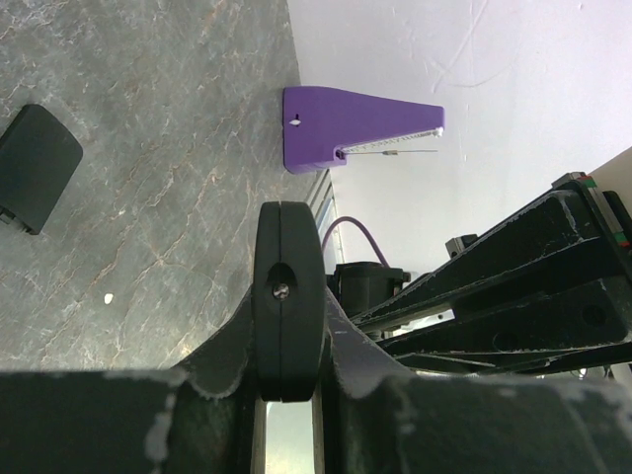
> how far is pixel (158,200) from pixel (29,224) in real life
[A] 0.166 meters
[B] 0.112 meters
[B]
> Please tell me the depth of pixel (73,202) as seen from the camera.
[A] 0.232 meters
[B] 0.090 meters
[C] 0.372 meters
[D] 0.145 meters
[A]
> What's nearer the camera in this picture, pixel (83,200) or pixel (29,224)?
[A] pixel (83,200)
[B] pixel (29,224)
[B]
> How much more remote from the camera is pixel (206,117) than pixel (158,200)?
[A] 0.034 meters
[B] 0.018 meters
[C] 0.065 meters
[C]
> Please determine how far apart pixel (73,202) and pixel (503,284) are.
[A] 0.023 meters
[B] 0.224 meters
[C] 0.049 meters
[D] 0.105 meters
[B]
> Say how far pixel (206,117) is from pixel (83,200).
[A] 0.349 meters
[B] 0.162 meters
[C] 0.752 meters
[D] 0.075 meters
[B]
